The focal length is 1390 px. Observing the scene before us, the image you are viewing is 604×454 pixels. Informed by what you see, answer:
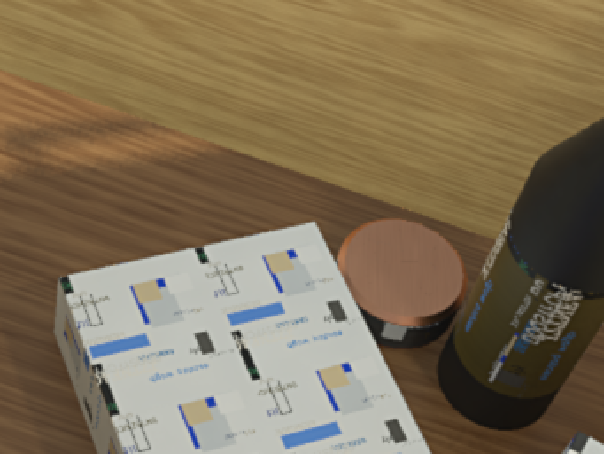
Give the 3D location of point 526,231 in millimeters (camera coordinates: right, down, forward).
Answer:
(120, 3, 755)

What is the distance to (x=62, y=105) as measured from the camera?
97.3cm

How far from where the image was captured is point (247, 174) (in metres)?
0.965

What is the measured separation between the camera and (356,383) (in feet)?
2.635

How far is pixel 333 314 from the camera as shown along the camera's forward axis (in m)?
0.831

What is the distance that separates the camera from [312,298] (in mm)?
835

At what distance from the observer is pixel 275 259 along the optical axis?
2.782 feet

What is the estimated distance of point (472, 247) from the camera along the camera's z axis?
3.159 ft

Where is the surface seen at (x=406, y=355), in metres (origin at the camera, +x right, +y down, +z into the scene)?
(0.067, 0.083, 0.896)

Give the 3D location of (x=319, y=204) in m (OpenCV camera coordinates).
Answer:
(0.012, -0.015, 0.961)

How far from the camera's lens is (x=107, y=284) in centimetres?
81.3

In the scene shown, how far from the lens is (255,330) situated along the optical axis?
81.3 cm
